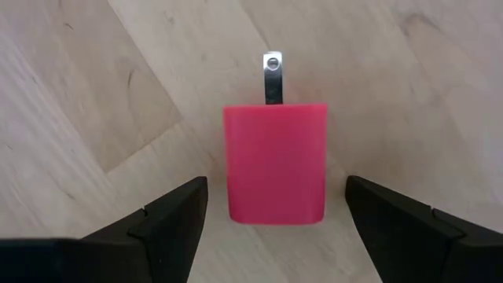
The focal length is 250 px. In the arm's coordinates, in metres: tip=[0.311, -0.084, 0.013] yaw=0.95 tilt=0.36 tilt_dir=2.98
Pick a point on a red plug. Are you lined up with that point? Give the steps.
Red plug: pixel (274, 163)
Spot straight below the gripper: (277, 185)
Error right in the image: about 0.001 m
Error up in the image: about 0.014 m
Image right, in the arm's axes = (cos(yaw), sin(yaw)) = (cos(0.95), sin(0.95)) = (0.582, 0.813)
Image up, in the arm's axes = (-sin(yaw), cos(yaw)) = (-0.813, 0.582)
Move = error right * image right + error up * image up = 0.001 * (0.582, 0.813) + 0.014 * (-0.813, 0.582) = (-0.011, 0.009) m
Target = tip + move = (0.311, -0.084) + (-0.011, 0.009) = (0.300, -0.075) m
Length of the move = sqrt((-0.011)^2 + 0.009^2) = 0.014 m
Lined up (within 0.02 m)? 0.014 < 0.02, so yes
